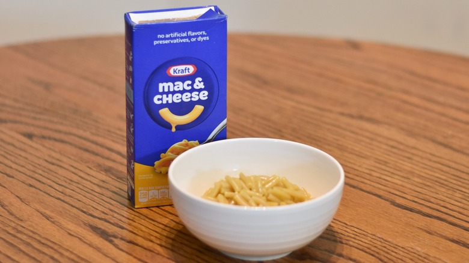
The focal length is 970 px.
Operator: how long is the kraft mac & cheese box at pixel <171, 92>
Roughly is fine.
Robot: 0.19m
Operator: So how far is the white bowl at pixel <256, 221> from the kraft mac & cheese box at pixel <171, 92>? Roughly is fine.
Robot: 0.17m
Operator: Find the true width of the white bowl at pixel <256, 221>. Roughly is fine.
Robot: 0.15m
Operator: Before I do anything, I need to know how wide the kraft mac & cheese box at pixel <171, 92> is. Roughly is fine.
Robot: 0.10m
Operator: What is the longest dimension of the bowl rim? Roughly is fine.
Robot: 0.15m
